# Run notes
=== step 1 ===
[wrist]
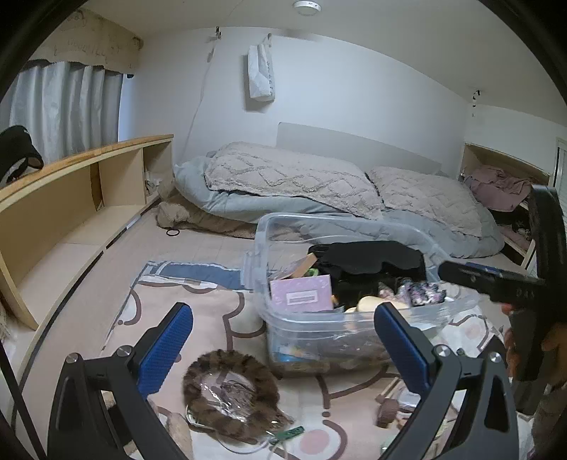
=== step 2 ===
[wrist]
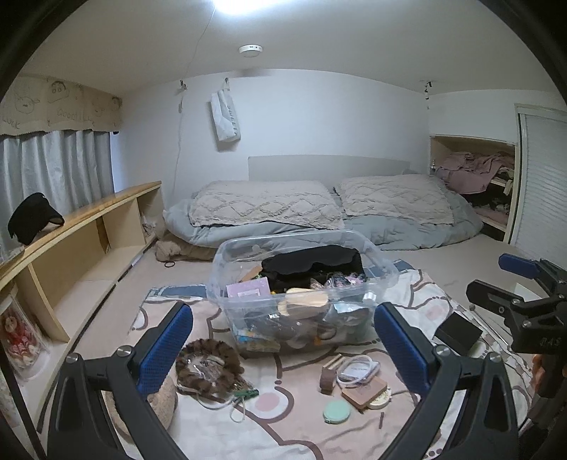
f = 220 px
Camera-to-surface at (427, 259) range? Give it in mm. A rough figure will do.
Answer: 816
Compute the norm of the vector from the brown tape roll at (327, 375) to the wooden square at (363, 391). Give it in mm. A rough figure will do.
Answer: 79
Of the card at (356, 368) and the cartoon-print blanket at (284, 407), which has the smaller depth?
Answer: cartoon-print blanket
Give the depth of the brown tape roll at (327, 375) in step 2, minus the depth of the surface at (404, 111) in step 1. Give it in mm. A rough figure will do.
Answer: -644
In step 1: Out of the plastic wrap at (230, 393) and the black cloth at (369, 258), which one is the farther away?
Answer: black cloth
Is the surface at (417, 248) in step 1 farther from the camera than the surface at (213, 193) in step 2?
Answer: Nope.
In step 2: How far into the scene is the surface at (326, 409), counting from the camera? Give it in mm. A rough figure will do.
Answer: 304
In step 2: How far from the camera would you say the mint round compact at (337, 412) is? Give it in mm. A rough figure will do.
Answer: 291
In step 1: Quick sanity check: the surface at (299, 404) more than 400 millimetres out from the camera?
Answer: Nope.
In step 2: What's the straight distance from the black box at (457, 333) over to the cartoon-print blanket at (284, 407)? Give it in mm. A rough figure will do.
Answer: 434
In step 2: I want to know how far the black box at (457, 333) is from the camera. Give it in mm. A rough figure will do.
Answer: 364
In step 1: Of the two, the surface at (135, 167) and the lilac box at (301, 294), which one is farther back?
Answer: surface at (135, 167)
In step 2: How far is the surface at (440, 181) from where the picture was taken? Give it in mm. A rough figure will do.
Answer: 1190
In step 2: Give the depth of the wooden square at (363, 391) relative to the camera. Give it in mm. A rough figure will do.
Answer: 317
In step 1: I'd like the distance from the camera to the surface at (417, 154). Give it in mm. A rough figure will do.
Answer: 1128
